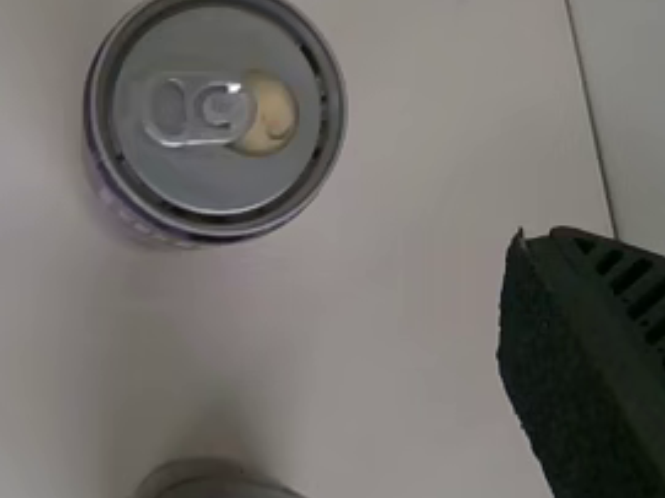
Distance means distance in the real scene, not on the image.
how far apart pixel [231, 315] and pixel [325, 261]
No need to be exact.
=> 4 cm
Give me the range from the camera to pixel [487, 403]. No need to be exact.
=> 38 cm
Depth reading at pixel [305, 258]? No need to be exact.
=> 36 cm
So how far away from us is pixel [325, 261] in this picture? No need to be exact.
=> 36 cm
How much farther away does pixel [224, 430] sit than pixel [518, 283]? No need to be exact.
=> 24 cm
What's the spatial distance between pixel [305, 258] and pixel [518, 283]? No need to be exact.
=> 25 cm
